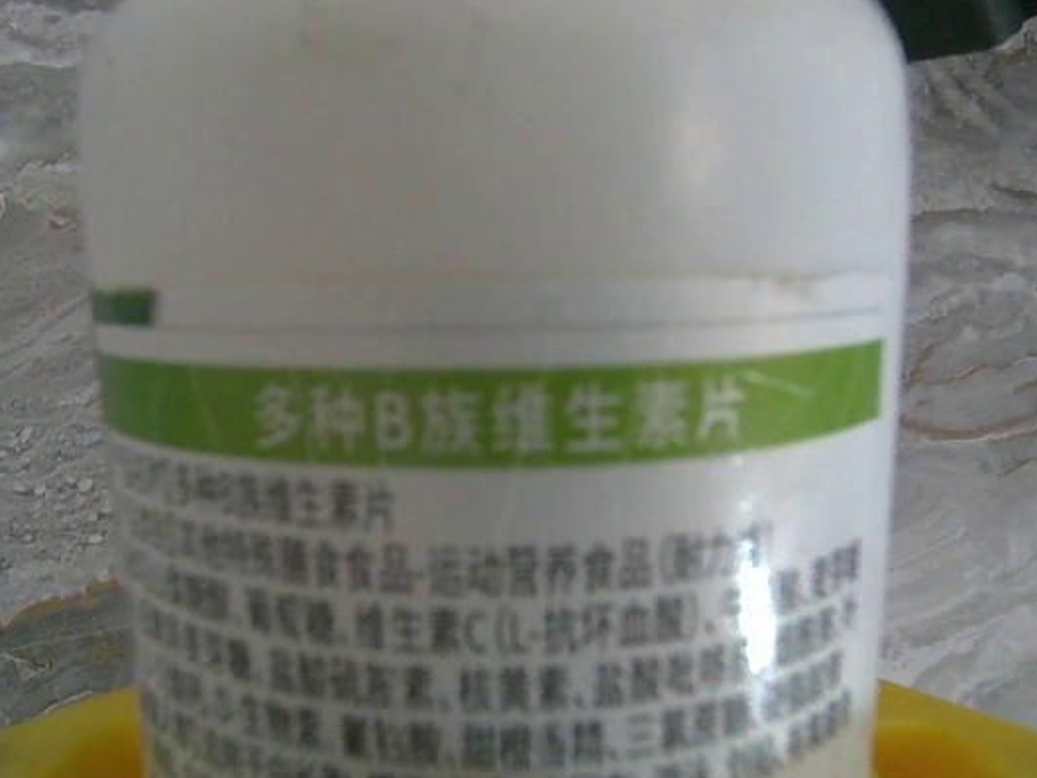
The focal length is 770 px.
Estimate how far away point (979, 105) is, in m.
0.27
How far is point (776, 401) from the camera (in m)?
0.04
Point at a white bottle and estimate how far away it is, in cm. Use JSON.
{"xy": [497, 228], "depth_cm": 4.2}
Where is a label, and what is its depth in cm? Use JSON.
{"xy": [507, 570], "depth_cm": 4.3}
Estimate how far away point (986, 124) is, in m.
0.27
